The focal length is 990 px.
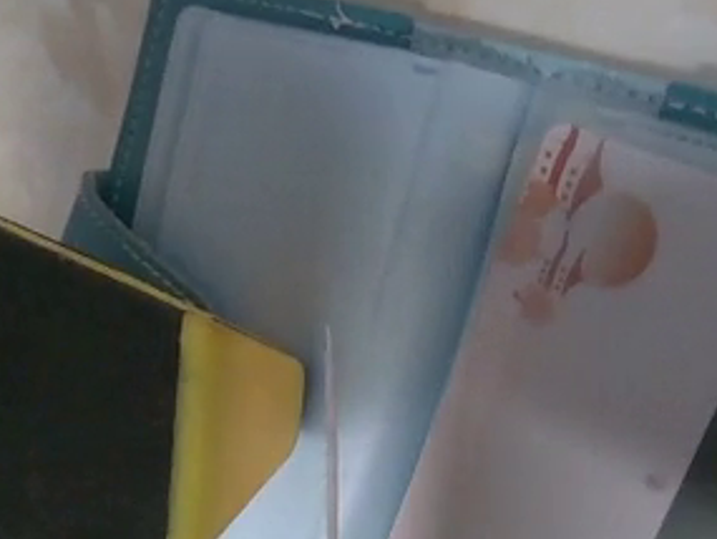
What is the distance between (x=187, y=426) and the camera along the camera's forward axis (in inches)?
5.01

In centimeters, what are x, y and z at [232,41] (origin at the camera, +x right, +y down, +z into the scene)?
(-2.3, -4.1, 18.5)

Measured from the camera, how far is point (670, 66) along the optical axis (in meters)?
0.14

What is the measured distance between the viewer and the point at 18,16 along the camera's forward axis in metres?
0.22

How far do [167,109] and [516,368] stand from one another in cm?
8.8

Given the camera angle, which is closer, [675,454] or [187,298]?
[675,454]

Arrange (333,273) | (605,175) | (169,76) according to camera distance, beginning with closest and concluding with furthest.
1. (605,175)
2. (333,273)
3. (169,76)

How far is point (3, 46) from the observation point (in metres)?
0.23

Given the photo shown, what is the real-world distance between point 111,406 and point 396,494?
0.195 feet

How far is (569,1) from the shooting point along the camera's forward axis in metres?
0.15

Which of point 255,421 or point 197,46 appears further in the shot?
point 197,46

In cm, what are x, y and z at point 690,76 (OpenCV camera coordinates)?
(4.5, -2.6, 13.8)

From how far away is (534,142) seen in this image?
151mm

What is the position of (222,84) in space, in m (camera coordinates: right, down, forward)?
(-0.025, -0.034, 0.187)

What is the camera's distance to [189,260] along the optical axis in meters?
0.19

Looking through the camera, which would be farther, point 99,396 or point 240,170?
point 240,170

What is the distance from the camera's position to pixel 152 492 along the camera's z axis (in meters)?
0.12

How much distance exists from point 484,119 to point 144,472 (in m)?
0.07

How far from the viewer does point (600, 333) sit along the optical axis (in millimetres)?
144

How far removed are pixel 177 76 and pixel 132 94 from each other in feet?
0.04

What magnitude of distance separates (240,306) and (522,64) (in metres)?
0.07

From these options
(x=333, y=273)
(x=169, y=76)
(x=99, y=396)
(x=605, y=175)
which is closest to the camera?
(x=99, y=396)

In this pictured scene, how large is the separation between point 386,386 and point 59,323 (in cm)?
6.5
